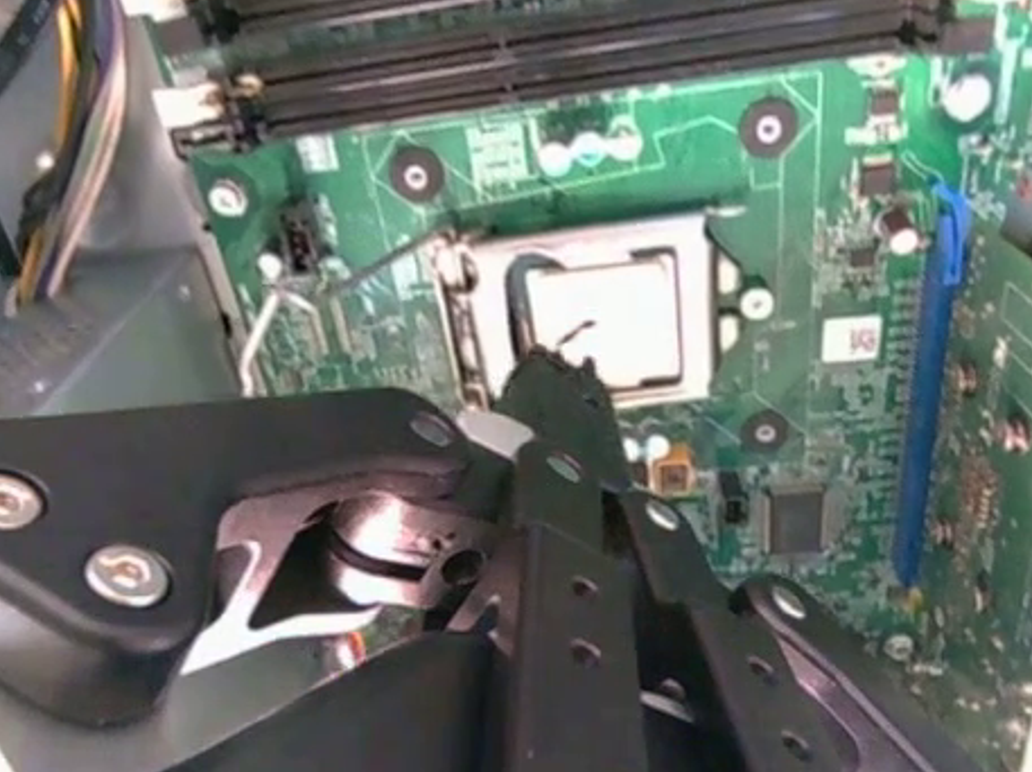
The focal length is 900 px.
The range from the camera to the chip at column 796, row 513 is 24 centimetres.
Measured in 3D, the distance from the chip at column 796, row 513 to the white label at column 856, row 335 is 5 centimetres.
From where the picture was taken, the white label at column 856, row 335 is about 21 centimetres away.
